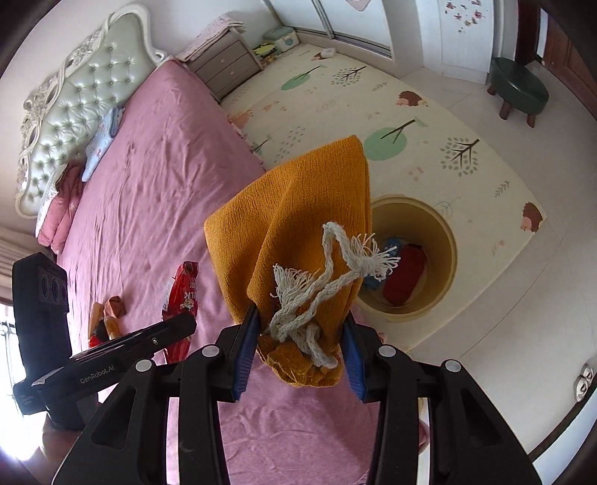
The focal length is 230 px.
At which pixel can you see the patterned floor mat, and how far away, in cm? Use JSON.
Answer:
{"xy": [429, 112], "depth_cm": 76.3}

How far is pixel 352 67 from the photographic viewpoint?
39.16 inches

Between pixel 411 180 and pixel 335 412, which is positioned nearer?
pixel 335 412

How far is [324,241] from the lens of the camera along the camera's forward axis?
0.320 feet

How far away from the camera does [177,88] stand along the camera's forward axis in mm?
660

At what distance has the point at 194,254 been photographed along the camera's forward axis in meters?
0.357

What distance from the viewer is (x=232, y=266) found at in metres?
0.129

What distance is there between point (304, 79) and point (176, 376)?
1.498 meters

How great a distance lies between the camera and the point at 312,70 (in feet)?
3.618

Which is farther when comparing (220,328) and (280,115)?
(280,115)

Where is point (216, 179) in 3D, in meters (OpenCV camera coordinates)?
(-0.153, -0.135, 0.401)

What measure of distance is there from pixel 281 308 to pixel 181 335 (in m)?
0.099

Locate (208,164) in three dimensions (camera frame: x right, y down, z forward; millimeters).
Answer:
(-181, -177, 422)

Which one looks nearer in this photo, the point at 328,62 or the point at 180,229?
the point at 180,229

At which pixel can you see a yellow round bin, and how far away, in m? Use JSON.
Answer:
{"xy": [444, 231], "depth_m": 0.442}

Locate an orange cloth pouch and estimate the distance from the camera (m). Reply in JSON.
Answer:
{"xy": [299, 224], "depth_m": 0.105}

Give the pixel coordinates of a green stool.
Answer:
[519, 86]

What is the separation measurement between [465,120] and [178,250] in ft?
3.870

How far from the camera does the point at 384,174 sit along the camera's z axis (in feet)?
2.603

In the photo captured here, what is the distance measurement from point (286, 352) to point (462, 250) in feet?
2.542

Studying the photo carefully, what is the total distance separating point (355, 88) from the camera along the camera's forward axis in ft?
3.096
